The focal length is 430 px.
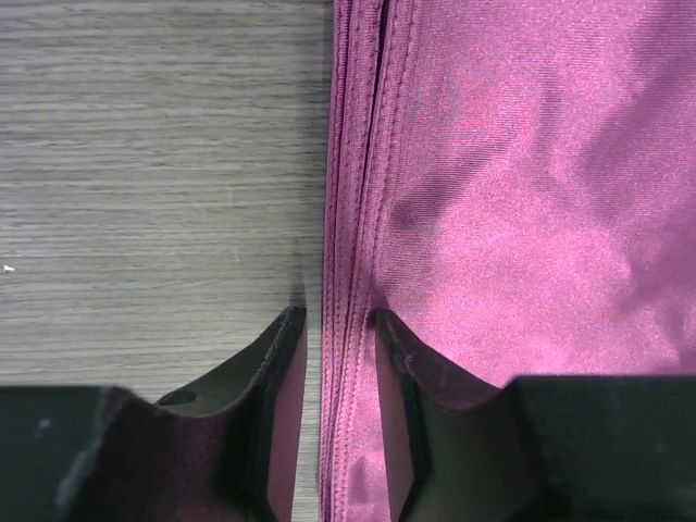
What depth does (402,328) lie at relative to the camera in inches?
4.74

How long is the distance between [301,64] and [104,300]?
0.104 meters

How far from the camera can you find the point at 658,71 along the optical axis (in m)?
0.109

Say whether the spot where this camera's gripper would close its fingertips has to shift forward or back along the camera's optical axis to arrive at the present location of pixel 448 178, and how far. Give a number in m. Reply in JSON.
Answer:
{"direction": "back", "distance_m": 0.026}

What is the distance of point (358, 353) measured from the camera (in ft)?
0.513

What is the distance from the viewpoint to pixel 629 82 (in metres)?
0.111

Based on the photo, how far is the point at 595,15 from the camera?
0.102m

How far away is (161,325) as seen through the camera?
153mm

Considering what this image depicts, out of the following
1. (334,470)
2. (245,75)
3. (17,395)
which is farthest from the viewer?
(334,470)

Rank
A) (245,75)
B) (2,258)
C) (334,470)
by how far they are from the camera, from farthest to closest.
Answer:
(334,470), (2,258), (245,75)

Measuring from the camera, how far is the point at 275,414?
8.3cm

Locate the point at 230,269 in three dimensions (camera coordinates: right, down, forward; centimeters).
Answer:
(-3.9, 0.2, 14.0)

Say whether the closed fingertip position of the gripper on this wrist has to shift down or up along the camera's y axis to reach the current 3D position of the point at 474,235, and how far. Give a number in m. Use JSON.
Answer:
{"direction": "up", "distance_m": 0.027}

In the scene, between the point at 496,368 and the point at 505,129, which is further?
the point at 496,368

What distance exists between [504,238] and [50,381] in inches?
7.08

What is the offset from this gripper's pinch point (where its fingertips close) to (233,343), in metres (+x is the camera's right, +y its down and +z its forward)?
(-0.040, 0.011, 0.009)

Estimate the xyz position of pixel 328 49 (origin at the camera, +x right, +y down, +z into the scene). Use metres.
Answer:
(-0.005, -0.053, 0.105)

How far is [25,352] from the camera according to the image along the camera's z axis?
0.522 feet

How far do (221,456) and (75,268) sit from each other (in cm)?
11.6

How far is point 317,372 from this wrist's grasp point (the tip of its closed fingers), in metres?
0.032

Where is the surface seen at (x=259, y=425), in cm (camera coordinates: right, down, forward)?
(-1.5, 2.6, 6.9)

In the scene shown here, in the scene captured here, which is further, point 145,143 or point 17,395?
point 145,143

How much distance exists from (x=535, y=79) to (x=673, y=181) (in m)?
0.056

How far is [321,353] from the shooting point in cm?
15.8

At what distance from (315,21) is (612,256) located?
116 millimetres

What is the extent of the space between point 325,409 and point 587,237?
4.58 inches
